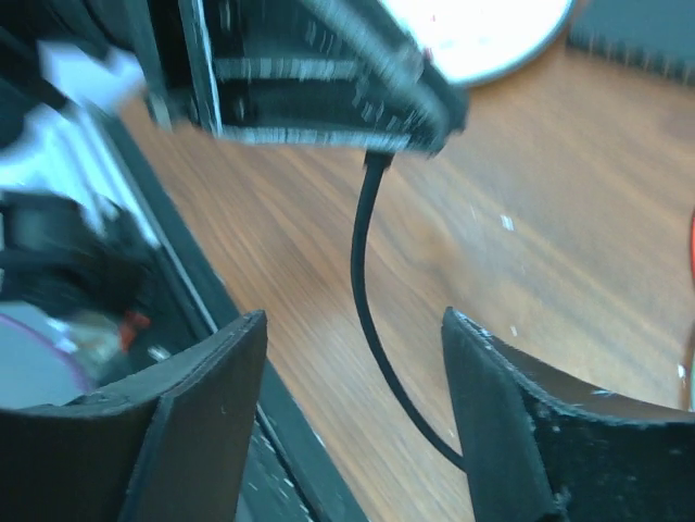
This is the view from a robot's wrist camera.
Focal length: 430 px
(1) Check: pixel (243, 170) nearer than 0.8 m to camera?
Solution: yes
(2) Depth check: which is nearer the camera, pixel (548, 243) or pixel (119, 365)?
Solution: pixel (548, 243)
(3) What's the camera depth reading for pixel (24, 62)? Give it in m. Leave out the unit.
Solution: 0.193
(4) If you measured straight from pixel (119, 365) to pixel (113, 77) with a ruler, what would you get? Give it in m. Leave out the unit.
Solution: 0.366
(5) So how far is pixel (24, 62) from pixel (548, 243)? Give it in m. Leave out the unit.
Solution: 0.336
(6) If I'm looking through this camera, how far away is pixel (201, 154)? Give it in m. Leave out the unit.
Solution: 0.472
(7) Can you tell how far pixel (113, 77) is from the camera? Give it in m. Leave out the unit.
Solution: 0.538
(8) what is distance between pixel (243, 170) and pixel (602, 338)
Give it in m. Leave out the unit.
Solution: 0.359
